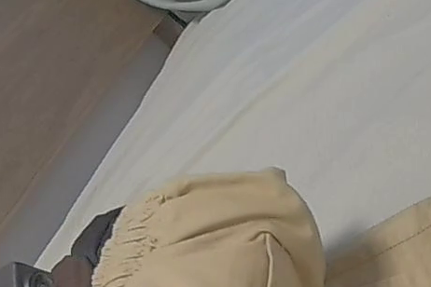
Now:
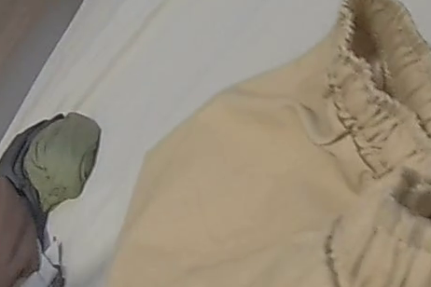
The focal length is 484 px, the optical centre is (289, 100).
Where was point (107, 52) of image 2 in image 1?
[190, 143]
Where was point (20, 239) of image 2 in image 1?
out of view
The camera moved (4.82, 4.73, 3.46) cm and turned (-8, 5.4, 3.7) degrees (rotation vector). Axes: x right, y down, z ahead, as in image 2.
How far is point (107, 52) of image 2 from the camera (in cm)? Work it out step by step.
In image 1: (190, 143)
Lens distortion: too large to triangulate
Estimated depth ≈ 69.6 cm
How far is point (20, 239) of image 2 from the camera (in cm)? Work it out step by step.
In image 1: out of view, so can't triangulate
Estimated depth ≈ 46.8 cm
